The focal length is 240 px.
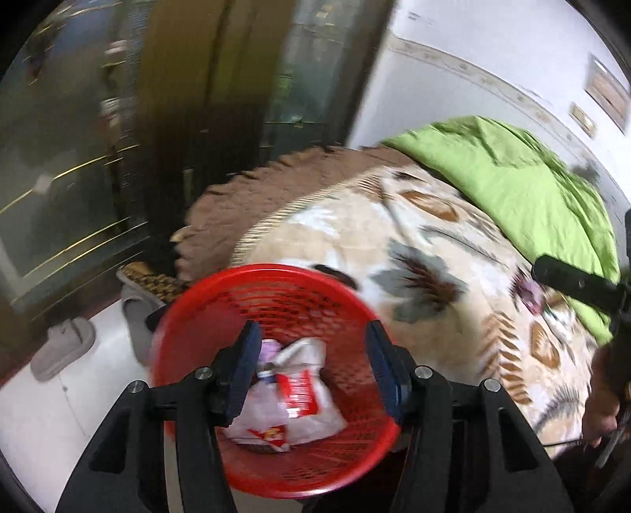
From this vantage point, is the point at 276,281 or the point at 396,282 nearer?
the point at 276,281

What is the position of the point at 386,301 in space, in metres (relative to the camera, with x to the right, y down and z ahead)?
(0.080, 0.043, 0.257)

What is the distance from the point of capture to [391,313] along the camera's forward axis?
9.80 inches

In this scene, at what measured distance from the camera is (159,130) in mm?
424

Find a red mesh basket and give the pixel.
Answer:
(205, 315)

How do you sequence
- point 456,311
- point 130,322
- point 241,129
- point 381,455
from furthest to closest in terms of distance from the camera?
point 241,129, point 130,322, point 456,311, point 381,455

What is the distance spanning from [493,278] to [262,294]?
394 mm

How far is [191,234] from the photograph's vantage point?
347 millimetres

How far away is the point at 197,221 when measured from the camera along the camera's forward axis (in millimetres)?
343

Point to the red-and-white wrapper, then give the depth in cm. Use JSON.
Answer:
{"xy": [300, 394], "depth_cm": 23.5}

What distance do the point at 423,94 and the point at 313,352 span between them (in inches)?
47.59

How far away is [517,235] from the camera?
0.551m

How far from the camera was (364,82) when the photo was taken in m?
0.906

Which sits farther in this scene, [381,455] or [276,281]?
[276,281]

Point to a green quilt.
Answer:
(525, 177)

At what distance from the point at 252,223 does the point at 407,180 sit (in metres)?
0.415

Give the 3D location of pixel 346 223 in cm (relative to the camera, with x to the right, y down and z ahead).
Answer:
(4.4, -5.3, 32.6)

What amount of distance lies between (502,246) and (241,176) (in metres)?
0.586

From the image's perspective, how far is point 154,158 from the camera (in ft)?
1.529

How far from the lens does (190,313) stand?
190 millimetres
